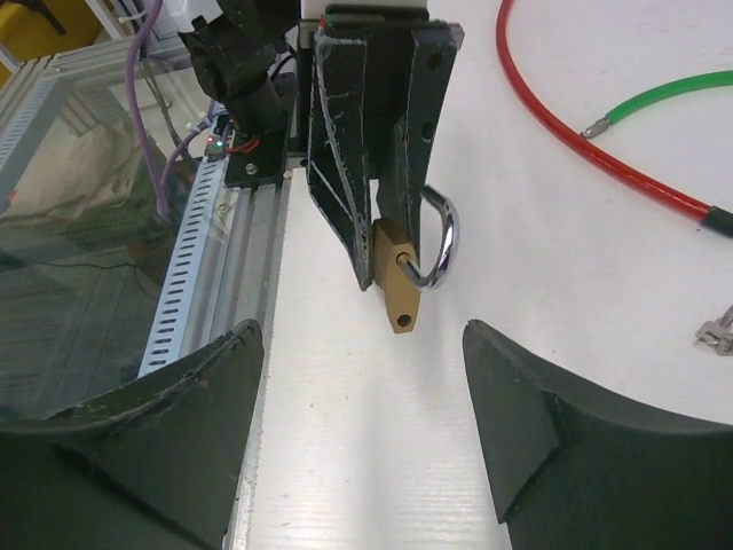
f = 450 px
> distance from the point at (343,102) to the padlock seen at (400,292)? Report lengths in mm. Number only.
92
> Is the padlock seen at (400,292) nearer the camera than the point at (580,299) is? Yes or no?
yes
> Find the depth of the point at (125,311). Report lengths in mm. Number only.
448
